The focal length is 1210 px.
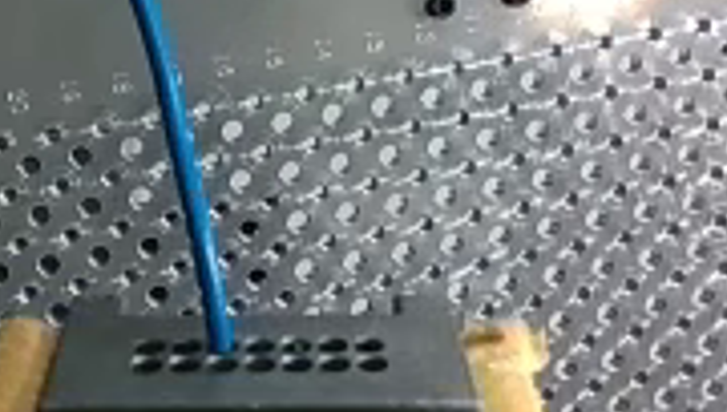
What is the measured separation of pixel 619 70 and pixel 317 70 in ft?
0.391

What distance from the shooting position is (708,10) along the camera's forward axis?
1.600ft

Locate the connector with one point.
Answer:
(256, 409)

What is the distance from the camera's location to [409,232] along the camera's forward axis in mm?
481

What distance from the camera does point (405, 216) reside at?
1.572 feet

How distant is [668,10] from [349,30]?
0.125 m

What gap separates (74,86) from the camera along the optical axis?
447 millimetres

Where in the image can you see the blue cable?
(187, 159)

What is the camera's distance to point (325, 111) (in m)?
0.466

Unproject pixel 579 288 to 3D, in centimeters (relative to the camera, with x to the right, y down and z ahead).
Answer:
(8.6, 3.3, 50.0)

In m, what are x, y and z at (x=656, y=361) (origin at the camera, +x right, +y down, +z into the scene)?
(0.118, 0.063, 0.510)

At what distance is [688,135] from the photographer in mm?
495

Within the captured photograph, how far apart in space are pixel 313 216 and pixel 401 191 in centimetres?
3.6

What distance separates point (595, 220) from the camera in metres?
0.497

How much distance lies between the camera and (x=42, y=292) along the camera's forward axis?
1.499 feet

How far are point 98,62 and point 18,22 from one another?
3.3cm
